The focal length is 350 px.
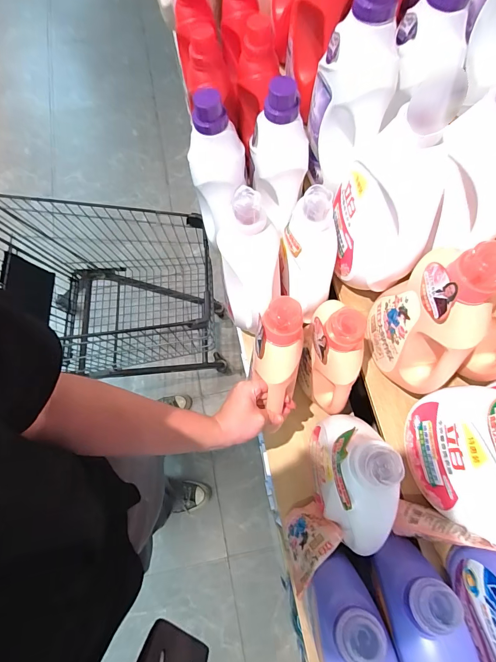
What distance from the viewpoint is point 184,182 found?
2118 mm

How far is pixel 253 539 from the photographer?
1.383 meters

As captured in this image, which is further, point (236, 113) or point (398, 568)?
point (236, 113)

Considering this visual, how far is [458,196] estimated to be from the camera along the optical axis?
0.522m

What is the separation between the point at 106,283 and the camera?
50.36 inches

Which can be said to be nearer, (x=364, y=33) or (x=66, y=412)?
(x=66, y=412)

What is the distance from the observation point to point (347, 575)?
50.5 cm

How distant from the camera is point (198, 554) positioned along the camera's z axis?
4.541 feet

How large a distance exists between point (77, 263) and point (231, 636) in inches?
57.79

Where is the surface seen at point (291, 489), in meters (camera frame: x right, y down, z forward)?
(0.087, 0.321, 0.705)

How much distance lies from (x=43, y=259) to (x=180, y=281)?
0.464 meters

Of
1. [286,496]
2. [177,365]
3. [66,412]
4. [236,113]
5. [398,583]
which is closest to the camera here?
[66,412]

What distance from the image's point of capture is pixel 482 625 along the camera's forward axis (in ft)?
1.485

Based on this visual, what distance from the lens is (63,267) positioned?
4.032 feet

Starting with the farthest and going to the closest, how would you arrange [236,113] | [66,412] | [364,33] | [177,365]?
[177,365], [236,113], [364,33], [66,412]

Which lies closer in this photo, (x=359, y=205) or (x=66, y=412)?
(x=66, y=412)

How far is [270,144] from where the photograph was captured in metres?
0.682

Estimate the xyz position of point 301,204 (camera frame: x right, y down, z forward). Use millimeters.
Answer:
(90, -215, 588)

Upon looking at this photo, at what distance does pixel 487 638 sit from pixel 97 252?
4.138ft

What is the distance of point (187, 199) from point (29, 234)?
1.230 meters

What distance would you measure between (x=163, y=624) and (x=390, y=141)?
0.653m

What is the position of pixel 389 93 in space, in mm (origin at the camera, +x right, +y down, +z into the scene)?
(229, -383, 562)

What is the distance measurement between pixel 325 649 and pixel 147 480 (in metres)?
0.406
